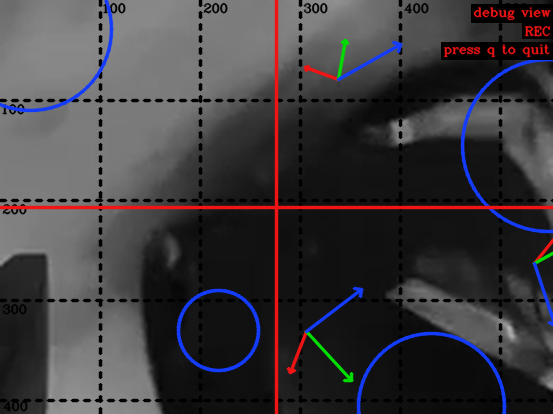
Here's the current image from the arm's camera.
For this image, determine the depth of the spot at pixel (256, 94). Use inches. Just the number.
5.9
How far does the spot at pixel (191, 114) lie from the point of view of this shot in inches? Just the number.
5.7
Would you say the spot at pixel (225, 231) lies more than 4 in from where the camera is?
Yes
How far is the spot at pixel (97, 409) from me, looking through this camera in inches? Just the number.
6.2
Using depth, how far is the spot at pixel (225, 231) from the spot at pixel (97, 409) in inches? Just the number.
1.8
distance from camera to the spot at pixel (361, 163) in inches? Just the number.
5.6
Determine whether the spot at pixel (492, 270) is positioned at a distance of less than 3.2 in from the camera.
No
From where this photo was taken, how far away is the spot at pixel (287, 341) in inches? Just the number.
4.0
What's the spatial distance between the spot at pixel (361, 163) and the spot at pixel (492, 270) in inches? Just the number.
1.3
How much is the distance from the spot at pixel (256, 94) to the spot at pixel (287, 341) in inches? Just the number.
2.4
